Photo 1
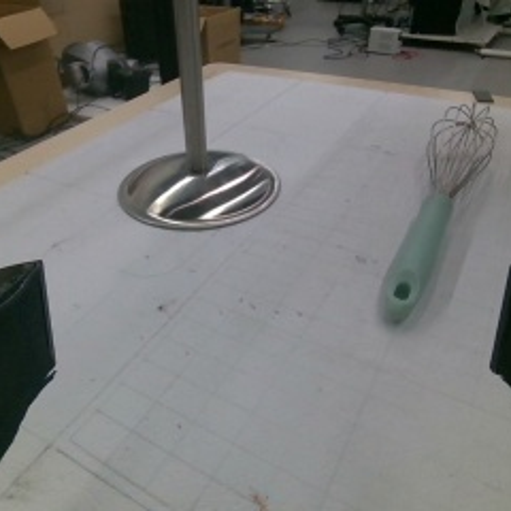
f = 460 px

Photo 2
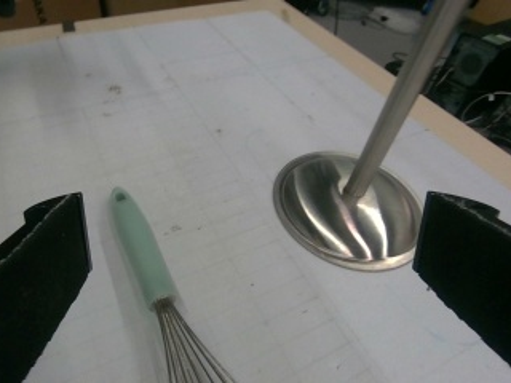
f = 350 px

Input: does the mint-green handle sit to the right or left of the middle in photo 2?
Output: Left.
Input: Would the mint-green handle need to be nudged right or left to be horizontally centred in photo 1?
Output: Left.
